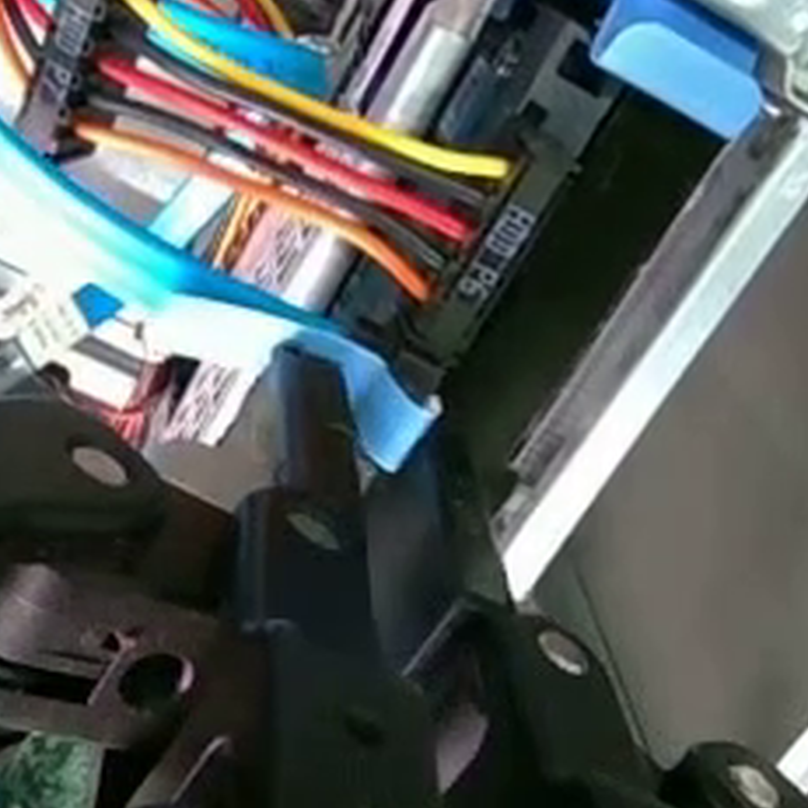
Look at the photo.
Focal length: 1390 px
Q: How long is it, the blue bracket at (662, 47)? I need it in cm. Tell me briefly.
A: Looks like 1.7 cm.
